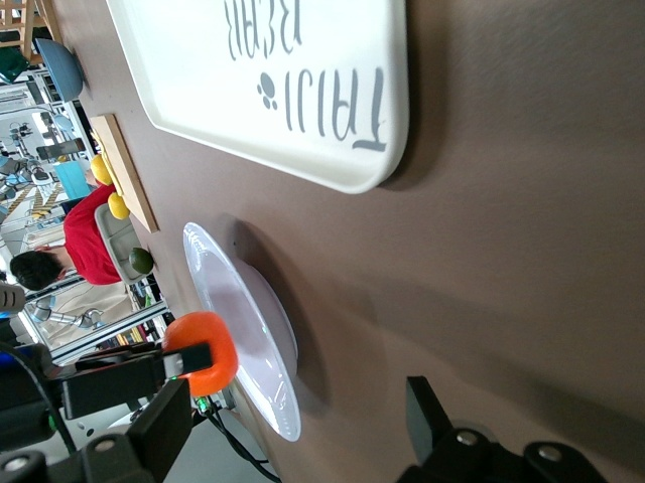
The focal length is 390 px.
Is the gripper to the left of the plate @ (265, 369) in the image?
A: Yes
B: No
B
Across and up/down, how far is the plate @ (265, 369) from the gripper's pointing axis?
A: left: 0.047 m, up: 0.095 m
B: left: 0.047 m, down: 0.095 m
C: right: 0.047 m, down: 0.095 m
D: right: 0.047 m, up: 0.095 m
B
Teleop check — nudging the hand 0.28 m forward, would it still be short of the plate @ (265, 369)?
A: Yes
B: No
B
